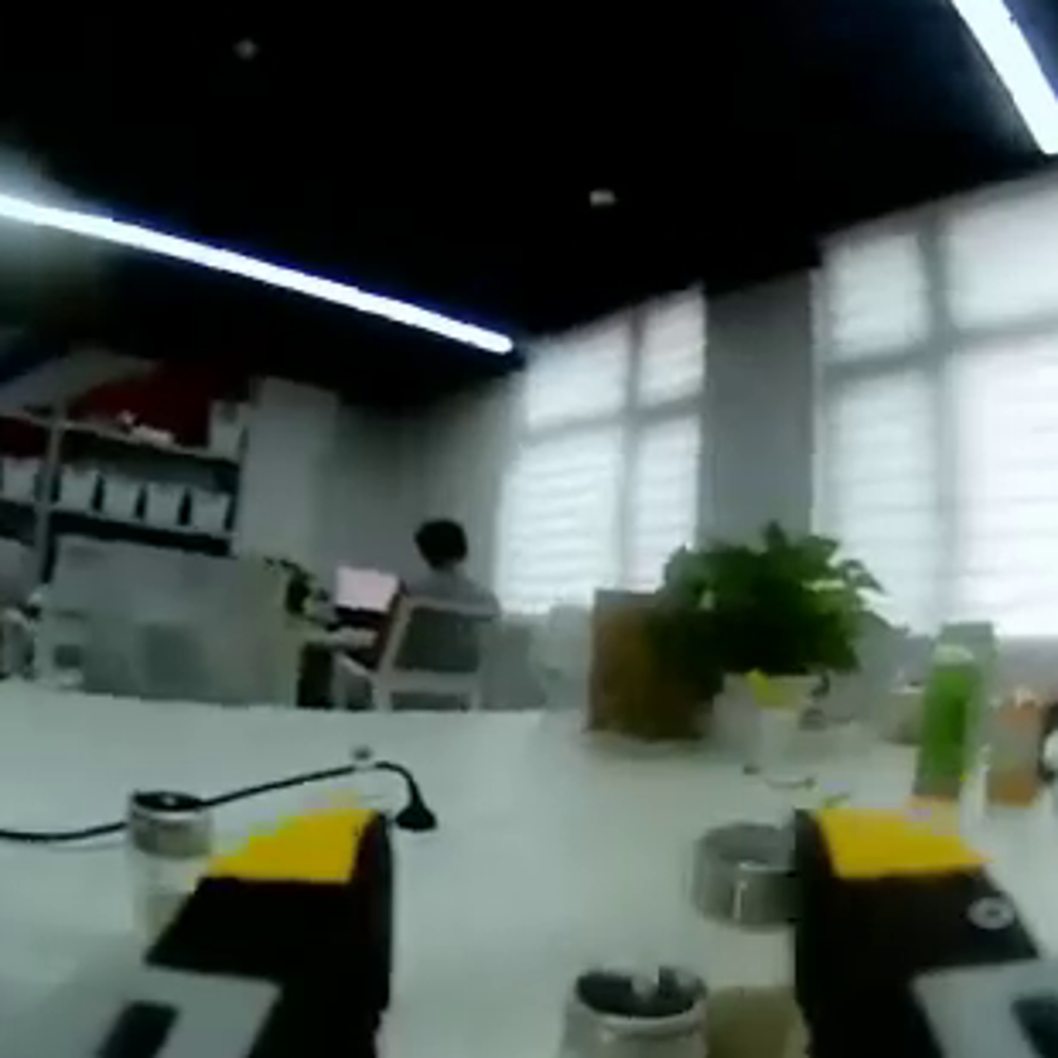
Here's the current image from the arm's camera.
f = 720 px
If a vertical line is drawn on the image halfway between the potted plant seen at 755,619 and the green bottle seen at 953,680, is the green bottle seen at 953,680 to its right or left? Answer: right
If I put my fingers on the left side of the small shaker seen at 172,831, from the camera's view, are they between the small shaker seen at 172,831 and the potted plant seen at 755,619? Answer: no
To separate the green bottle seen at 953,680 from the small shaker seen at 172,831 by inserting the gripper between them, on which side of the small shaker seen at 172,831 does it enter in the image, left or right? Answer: right
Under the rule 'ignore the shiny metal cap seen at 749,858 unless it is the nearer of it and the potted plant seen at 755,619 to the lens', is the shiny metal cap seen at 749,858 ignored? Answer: no
